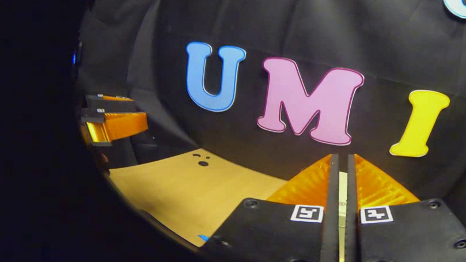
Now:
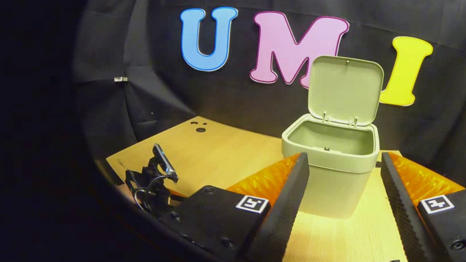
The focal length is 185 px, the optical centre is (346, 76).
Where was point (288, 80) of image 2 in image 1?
[297, 131]
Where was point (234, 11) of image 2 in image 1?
[242, 53]
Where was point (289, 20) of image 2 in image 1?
[300, 69]
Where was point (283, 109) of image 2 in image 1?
[291, 157]
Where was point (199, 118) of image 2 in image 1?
[201, 151]
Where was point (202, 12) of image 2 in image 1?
[209, 49]
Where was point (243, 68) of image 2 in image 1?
[251, 114]
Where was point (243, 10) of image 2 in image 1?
[252, 52]
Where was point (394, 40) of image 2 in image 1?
[411, 94]
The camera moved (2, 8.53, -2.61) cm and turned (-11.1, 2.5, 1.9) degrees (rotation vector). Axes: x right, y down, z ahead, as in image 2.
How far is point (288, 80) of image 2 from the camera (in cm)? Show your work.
Match in image 1: (297, 131)
Lens distortion: too large to triangulate
Depth by eye ≈ 67.0 cm
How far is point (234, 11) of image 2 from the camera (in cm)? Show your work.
Match in image 1: (242, 53)
Lens distortion: too large to triangulate
Depth by eye ≈ 56.9 cm
